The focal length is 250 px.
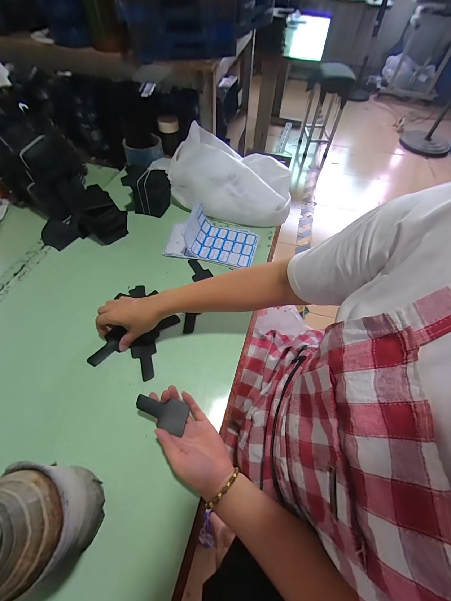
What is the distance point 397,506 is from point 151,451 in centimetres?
32.5

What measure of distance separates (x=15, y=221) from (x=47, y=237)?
13.2 cm

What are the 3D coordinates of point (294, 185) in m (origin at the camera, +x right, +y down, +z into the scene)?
(0.623, -1.033, 2.278)

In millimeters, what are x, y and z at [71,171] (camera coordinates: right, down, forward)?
(-381, -319, 625)

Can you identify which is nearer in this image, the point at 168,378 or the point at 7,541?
the point at 7,541

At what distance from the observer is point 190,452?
13.81 inches

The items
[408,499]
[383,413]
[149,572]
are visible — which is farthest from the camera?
[149,572]

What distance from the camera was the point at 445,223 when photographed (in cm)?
19.4

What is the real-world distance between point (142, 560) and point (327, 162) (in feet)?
9.049

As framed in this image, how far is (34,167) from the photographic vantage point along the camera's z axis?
556 millimetres

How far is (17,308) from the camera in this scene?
20.56 inches

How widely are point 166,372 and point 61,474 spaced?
200 mm

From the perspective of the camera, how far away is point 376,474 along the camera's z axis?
0.195 metres

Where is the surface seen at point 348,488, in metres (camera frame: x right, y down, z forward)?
(0.106, 0.162, 0.218)

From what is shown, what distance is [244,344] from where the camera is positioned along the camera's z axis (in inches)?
19.59

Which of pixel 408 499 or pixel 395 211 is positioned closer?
pixel 408 499

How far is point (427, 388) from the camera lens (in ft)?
0.585

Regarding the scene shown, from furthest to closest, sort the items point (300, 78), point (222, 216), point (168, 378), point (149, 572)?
point (300, 78)
point (222, 216)
point (168, 378)
point (149, 572)

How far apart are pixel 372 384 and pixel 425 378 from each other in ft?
0.128

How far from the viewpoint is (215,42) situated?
54.4 centimetres

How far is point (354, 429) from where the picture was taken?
218 millimetres

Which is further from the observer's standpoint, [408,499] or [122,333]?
[122,333]

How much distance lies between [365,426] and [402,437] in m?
0.028
